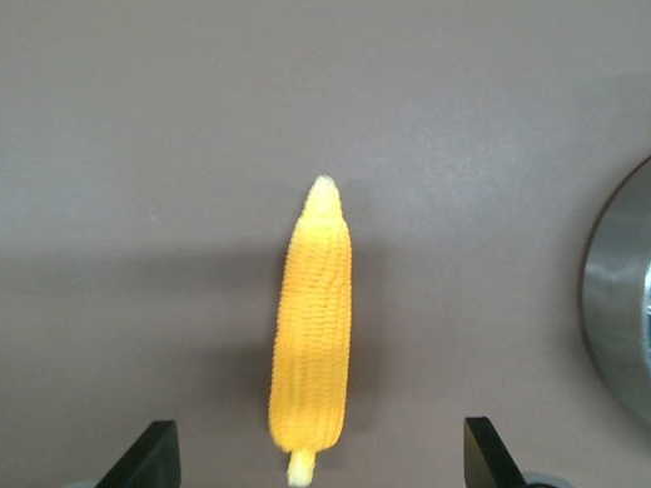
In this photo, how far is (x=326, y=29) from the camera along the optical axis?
323 mm

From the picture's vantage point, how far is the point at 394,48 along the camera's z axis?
32.1cm

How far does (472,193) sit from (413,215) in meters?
0.04

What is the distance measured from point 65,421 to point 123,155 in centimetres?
19.5

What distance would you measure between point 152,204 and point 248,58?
0.12m

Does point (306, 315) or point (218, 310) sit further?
point (218, 310)

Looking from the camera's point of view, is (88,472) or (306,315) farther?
(88,472)

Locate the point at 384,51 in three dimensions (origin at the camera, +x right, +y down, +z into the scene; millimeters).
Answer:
(40, -128, 321)

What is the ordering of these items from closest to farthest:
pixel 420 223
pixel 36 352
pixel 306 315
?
pixel 306 315 → pixel 420 223 → pixel 36 352

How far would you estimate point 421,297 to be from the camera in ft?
1.09

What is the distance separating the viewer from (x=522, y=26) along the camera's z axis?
313 millimetres

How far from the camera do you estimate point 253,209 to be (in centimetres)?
33.5

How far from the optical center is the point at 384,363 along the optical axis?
0.34 metres

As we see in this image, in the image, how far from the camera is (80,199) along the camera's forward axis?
34.3 cm

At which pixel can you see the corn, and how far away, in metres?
[312, 329], 0.302 metres

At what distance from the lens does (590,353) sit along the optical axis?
326 millimetres

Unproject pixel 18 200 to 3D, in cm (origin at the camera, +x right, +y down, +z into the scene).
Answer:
(-21.2, -3.0, 34.6)

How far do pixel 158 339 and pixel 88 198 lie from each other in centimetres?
10.9
